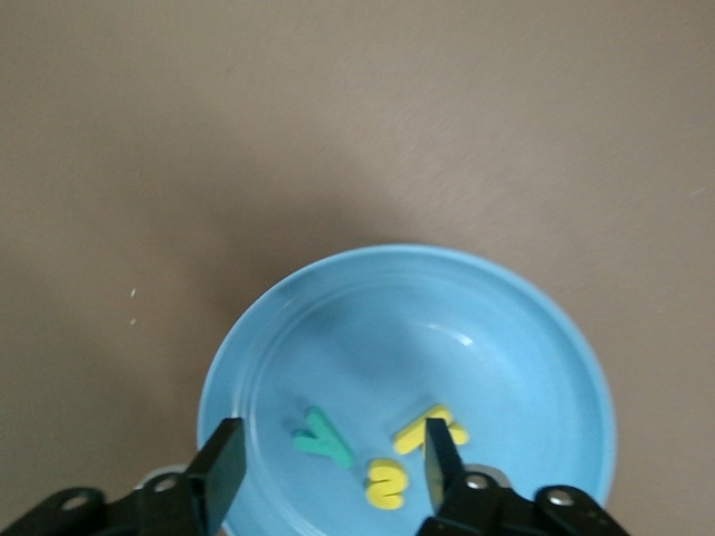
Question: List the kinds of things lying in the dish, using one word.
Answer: Letters

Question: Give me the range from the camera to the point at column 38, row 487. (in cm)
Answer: 24.9 centimeters

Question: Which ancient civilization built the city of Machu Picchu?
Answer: Machu Picchu was built by the Inca civilization.

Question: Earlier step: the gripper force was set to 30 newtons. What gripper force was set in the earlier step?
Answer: The gripper force was set to 30 newtons.

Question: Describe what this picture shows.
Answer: A robot gripper is positioned over a round blue dish holding one green and two yellow letter-shaped pieces on a plain brownish surface.

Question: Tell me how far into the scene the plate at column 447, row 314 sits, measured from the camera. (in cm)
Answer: 21.3 centimeters

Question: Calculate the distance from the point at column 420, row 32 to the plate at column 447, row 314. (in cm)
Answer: 13.5 centimeters

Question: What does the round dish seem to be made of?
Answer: Smooth, shiny plastic

